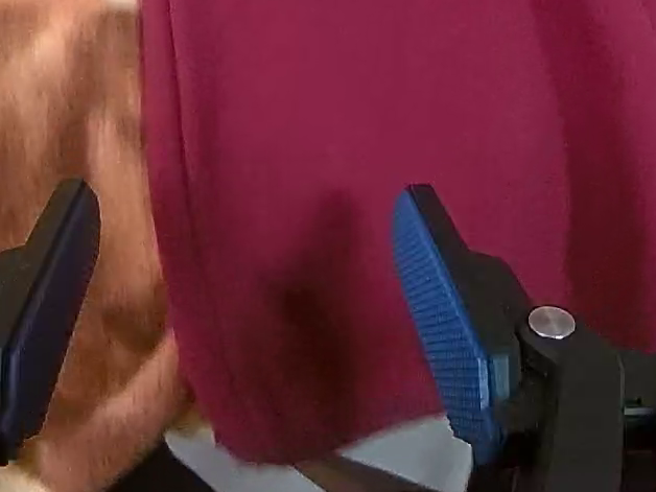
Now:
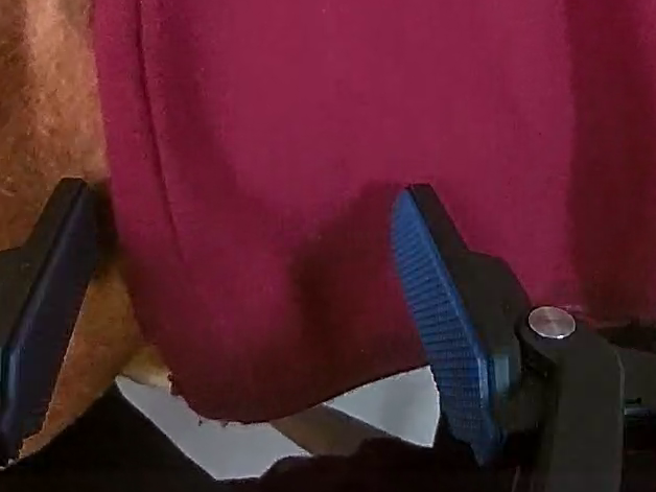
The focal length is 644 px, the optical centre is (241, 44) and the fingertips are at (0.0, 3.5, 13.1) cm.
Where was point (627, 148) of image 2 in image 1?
[620, 220]
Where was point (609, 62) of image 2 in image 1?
[597, 145]
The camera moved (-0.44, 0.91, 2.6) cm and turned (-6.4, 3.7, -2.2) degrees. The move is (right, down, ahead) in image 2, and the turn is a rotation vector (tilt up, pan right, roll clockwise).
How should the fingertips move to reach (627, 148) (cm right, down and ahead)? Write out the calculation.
Same point in image 1: (620, 220)
Lens distortion: noticeable, but triangulation still works here
With the camera's turn undone = (620, 220) rotated by (6.4, -3.7, 2.2) degrees = (552, 153)
Disparity in x = 552 - 627 = -75 px
Pixels from centre = 552 - 241 = 311 px
Depth = (focal length * move right - pixels from centre * move ahead) / disparity = (644 * (-0.44) - 311 * 2.6) / (-75) = (-283.36 - 808.6) / (-75) = -1091.96 / (-75) = 14.6 cm
Right of the camera ~ 10.2 cm
Down from the camera ~ 2.7 cm
Offset = (right, down, depth) - fingertips = (10.2, 2.7, 14.6) - (0.0, 3.5, 13.1) = (10.2, -0.8, 1.5) cm
Between the fingers? no
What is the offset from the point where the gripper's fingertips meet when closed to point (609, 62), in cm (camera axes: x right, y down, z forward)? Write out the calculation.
Same point in image 1: (597, 145)
Lens distortion: noticeable, but triangulation still works here
With the camera's turn undone = (597, 145) rotated by (6.4, -3.7, 2.2) degrees = (538, 82)
Disparity in x = 538 - 609 = -71 px
Pixels from centre = 538 - 241 = 297 px
Depth = (focal length * move right - pixels from centre * move ahead) / disparity = (644 * (-0.44) - 297 * 2.6) / (-71) = (-283.36 - 772.2) / (-71) = -1055.56 / (-71) = 14.9 cm
Right of the camera ~ 9.6 cm
Down from the camera ~ 0.5 cm
Offset = (right, down, depth) - fingertips = (9.6, 0.5, 14.9) - (0.0, 3.5, 13.1) = (9.6, -3.0, 1.8) cm
Between the fingers? no
